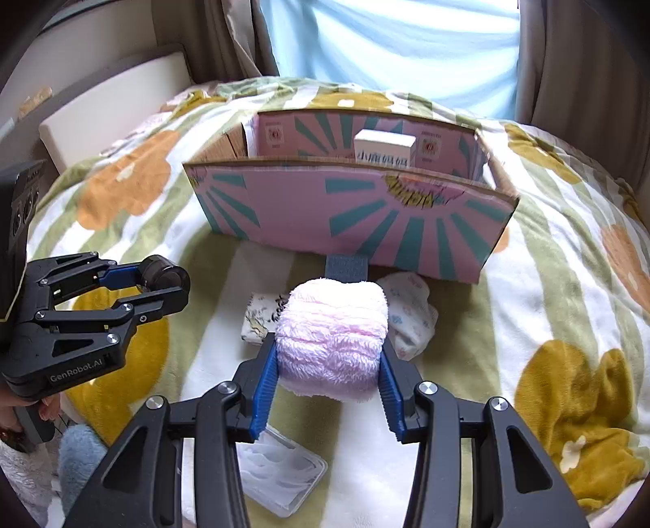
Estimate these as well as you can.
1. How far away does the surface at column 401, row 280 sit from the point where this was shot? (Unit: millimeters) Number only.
202
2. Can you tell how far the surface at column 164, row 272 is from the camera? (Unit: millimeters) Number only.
145
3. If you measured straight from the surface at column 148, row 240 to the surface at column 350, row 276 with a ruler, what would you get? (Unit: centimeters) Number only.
29.8
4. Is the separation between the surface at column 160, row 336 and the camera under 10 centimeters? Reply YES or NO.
NO
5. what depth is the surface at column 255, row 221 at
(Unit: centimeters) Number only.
24.8
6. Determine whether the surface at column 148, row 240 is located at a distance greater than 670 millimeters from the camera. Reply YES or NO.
NO
